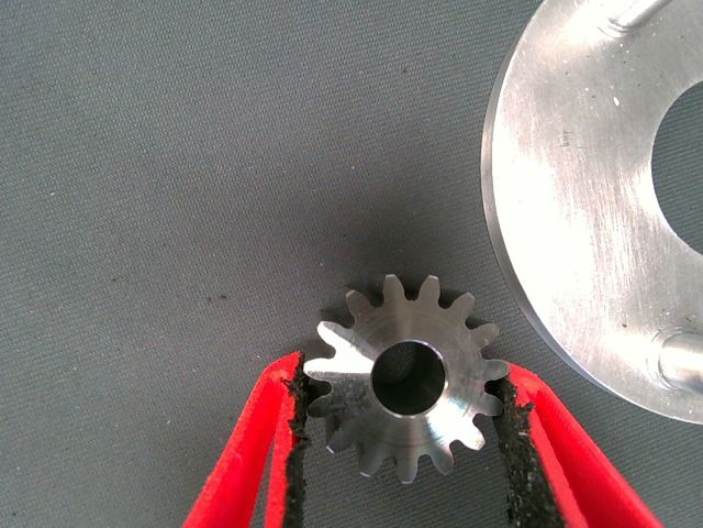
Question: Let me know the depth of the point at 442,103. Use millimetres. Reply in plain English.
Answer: Maybe 108 mm.

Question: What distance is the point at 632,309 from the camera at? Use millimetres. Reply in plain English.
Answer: Maybe 107 mm.

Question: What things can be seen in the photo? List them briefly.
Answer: Toothed gear, metal plate with pins, red gripper fingers, grey surface

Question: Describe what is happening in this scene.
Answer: A red gripper with black pads holds a small metal gear between its two fingers, above a dark grey textured surface. To the upper right, a round metal plate with a central hole and upright pins is partly in view.

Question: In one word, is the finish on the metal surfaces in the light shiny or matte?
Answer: Shiny

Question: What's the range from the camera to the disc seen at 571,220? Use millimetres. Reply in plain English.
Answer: The depth is 105 mm.

